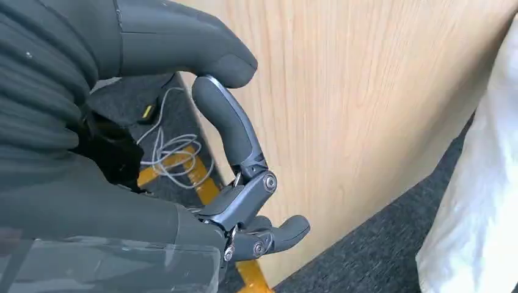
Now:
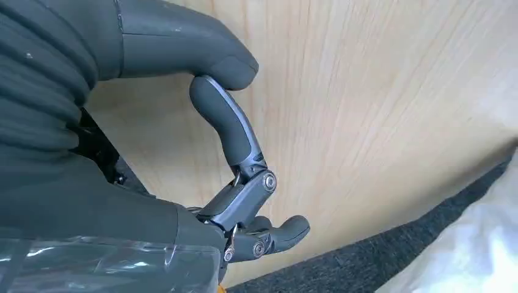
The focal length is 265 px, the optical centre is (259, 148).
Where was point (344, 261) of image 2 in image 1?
[375, 229]
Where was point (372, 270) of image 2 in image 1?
[407, 230]
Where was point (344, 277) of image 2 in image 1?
[379, 243]
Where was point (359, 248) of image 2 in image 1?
[384, 213]
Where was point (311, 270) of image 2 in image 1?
[346, 246]
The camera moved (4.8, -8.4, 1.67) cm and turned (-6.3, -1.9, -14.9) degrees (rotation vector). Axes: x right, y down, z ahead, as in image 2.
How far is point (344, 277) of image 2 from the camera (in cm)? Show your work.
Match in image 1: (379, 243)
Lens distortion: small
Corrected for the turn = (379, 243) rotated by (6.3, 1.9, 14.9) degrees = (361, 240)
Shift in y = 240 − 277 = -37 px
Pixels from centre = 240 − 148 = 92 px
Depth = (focal length × move down − pixels from centre × move ahead) / shift = (265 × (-8.4) − 92 × 1.67) / (-37) = (-2226 − 153.64) / (-37) = -2379.64 / (-37) = 64.3 cm
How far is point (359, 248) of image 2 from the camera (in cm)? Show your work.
Match in image 1: (384, 213)
Lens distortion: small
Corrected for the turn = (384, 213) rotated by (6.3, 1.9, 14.9) degrees = (374, 214)
Shift in y = 214 − 248 = -34 px
Pixels from centre = 214 − 148 = 66 px
Depth = (focal length × move down − pixels from centre × move ahead) / shift = (265 × (-8.4) − 66 × 1.67) / (-34) = (-2226 − 110.22) / (-34) = -2336.22 / (-34) = 68.7 cm
